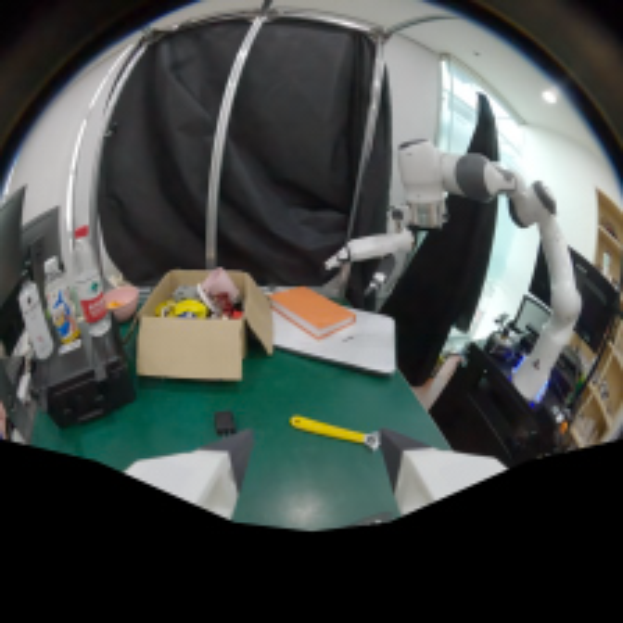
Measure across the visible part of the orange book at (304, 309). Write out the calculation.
True size ≈ 26.0 cm
Opposite edges: (272, 292), (344, 330)
Size in pixels = √((344 - 272)² + (330 - 292)²) = 81 px
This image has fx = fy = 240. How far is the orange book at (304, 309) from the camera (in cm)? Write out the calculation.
Depth = focal length · true size / size in pixels = 240 · 26.0 / 81 = 77.0 cm
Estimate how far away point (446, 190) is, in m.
0.390
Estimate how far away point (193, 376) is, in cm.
43.6
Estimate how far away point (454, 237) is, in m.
1.041
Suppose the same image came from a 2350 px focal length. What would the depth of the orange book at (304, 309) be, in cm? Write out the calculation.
Depth = focal length · true size / size in pixels = 2350 · 26.0 / 81 = 754.3 cm
